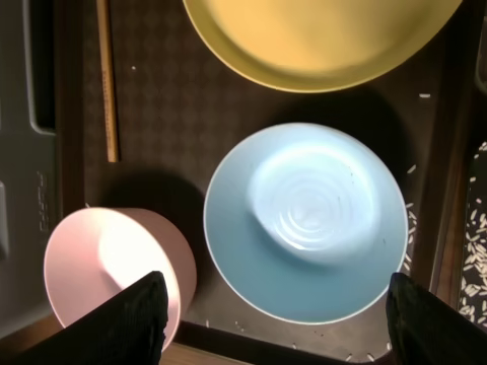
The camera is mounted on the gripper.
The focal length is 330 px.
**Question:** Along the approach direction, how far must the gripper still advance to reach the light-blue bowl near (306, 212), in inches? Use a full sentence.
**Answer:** The remaining forward travel before the fingers are even with the light-blue bowl near (306, 212) is 5.2 in.

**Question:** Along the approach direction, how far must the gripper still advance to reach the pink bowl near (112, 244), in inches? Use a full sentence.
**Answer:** The remaining forward travel before the fingers are even with the pink bowl near (112, 244) is 6.5 in.

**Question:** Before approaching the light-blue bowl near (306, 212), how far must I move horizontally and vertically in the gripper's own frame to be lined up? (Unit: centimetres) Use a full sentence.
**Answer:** The sideways and vertical offset from the gripper's axis to the light-blue bowl near (306, 212) is 2.3 cm to the right and 4.7 cm down.

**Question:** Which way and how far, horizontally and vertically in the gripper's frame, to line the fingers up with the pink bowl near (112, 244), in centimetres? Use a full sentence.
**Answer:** To line the gripper up with the pink bowl near (112, 244) in its own frame, it should move 14.2 cm to the left and 9.9 cm down.

